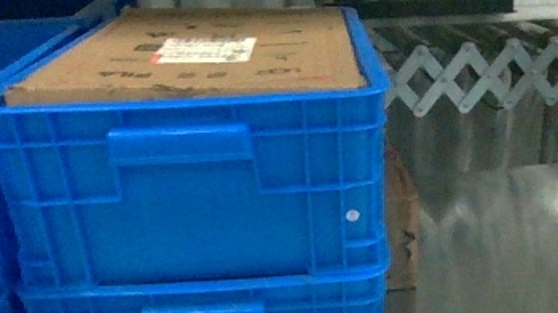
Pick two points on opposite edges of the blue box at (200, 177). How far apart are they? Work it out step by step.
Real size ≈ 29.6 cm
Edges: (15, 223), (382, 132)
Size in the image = √((382 − 15)² + (223 − 132)²) = 378 px
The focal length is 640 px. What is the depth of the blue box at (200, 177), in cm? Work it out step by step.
Distance = focal length × real size / size in the image = 640 × 29.6 / 378 = 50.1 cm
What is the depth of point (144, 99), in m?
0.499
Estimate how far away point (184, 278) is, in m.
0.536
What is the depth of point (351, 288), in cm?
54.8
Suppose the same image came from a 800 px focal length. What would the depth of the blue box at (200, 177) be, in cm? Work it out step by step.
Distance = focal length × real size / size in the image = 800 × 29.6 / 378 = 62.6 cm
